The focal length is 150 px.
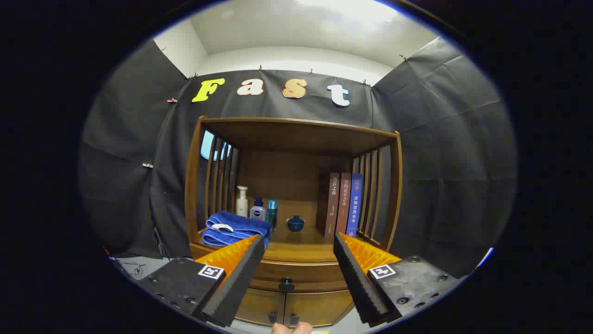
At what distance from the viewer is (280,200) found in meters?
0.661

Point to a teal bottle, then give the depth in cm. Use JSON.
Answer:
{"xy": [273, 211], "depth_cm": 52.2}

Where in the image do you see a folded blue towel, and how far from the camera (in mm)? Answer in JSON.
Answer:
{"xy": [234, 227], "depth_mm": 377}

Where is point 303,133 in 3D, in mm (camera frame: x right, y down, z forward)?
(9, -127, 409)

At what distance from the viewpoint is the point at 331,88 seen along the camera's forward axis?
107.8 centimetres

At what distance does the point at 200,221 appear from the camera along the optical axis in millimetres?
897

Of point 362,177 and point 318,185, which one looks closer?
point 362,177

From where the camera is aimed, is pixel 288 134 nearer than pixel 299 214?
Yes

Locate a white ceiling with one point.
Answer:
(301, 27)

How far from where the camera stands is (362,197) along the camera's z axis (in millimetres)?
516

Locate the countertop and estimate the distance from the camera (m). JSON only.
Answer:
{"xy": [301, 248], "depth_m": 0.400}

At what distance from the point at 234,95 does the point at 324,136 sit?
1.042 meters

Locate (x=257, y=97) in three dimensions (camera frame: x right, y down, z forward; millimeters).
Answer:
(-335, -683, 1018)

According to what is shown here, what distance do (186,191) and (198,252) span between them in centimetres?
19.7

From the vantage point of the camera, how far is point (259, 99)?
1.017 metres

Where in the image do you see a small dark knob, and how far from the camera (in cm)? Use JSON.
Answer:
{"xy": [287, 283], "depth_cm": 29.2}

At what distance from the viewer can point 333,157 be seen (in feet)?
2.259

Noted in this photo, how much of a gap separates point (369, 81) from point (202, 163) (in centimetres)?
173.9

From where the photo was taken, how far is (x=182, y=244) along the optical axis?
0.902 meters

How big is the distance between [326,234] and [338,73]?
5.018ft

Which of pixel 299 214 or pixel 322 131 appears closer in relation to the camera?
pixel 322 131

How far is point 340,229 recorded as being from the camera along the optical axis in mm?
504

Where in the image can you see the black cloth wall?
[440,139]
